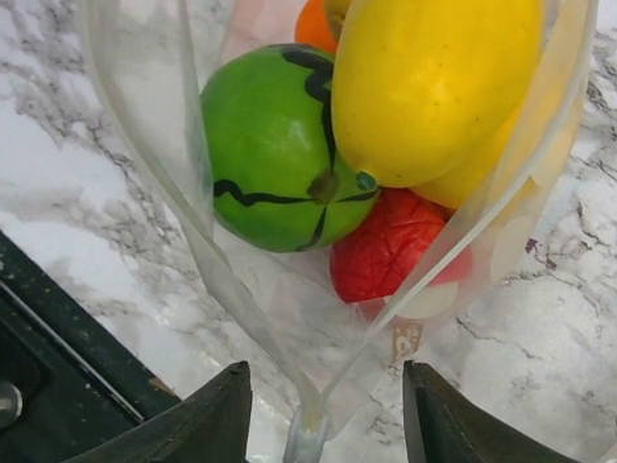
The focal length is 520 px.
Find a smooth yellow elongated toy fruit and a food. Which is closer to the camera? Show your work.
Smooth yellow elongated toy fruit: at (434, 65), depth ≈ 13.6 cm
Food: at (288, 194), depth ≈ 18.4 cm
Compare the depths: 13.6 < 18.4
Answer: smooth yellow elongated toy fruit
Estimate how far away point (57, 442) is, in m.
0.333
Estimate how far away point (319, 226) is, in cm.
19.4
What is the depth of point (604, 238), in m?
0.300
